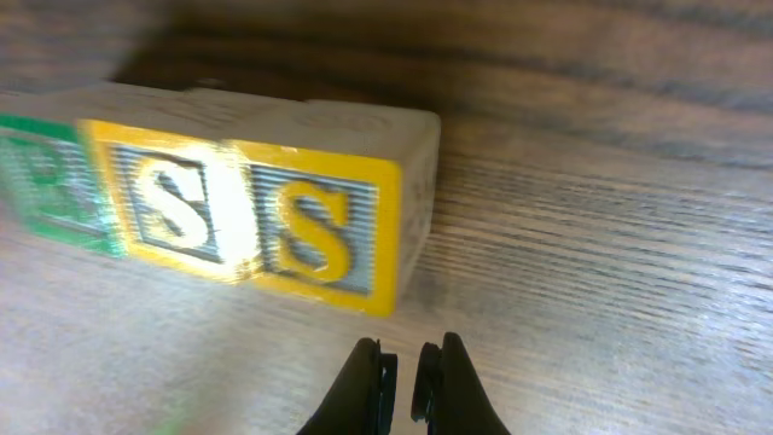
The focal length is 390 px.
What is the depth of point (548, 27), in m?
0.068
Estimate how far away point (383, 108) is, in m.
0.084
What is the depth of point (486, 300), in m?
0.099
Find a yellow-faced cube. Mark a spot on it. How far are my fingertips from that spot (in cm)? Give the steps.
Where the fingertips would meet: pixel (382, 360), depth ≈ 9.5 cm
Yellow-faced cube: pixel (342, 156), depth ≈ 5.8 cm
Forward = object depth - fingertip depth = 5.8 - 9.5 = -3.7 cm
Right of the fingertips ≈ -0.6 cm
Down from the fingertips ≈ -4.4 cm
Distance = √(forward² + right² + down²) = √((-3.7)² + (-0.6)² + (-4.4)²) = 5.8 cm
